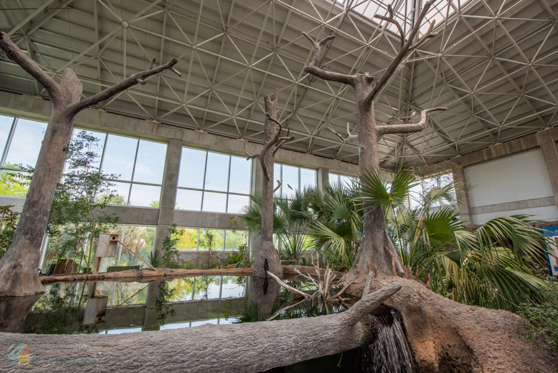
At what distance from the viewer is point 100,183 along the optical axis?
27.8 feet

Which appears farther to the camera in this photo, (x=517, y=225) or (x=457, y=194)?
(x=457, y=194)

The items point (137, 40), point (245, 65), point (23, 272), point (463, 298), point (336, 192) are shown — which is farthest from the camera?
point (245, 65)

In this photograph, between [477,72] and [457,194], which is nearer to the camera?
[457,194]

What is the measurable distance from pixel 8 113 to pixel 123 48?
5.10 m

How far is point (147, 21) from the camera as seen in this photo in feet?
28.1

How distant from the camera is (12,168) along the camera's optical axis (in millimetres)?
8844

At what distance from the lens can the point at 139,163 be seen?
36.2 feet

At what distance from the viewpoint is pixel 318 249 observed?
435 centimetres

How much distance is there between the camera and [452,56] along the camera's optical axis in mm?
10297

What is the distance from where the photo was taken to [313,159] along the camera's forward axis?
587 inches

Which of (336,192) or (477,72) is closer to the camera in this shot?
(336,192)

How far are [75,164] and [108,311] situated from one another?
7721 mm

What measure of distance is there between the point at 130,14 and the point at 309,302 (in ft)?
35.4

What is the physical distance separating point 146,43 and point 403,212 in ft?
34.5

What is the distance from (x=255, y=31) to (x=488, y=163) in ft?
47.6

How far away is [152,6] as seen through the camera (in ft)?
26.1

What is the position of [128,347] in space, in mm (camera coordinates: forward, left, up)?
(1208, 748, -799)

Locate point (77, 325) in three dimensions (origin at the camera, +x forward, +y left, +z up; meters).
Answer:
(2.23, 1.85, -1.27)

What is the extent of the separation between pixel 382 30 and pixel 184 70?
8.19 m

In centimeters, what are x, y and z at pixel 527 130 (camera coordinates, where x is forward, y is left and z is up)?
(1232, -1260, 286)

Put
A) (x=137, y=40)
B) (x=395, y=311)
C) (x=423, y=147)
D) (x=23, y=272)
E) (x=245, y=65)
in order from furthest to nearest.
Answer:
(x=423, y=147), (x=245, y=65), (x=137, y=40), (x=23, y=272), (x=395, y=311)

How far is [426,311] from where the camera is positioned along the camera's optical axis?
1.91 m
